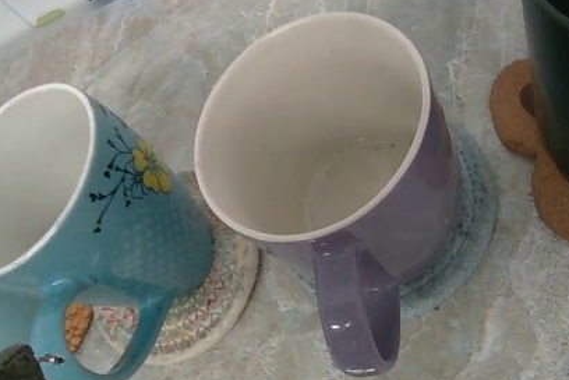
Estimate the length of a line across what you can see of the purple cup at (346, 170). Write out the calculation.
Actual size ≈ 11.1 cm
Endpoints: (249, 48), (426, 269)
Size in the image = √((426 − 249)² + (269 − 48)²) = 283 px
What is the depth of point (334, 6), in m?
0.331
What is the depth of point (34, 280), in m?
0.194
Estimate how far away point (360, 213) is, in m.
0.159
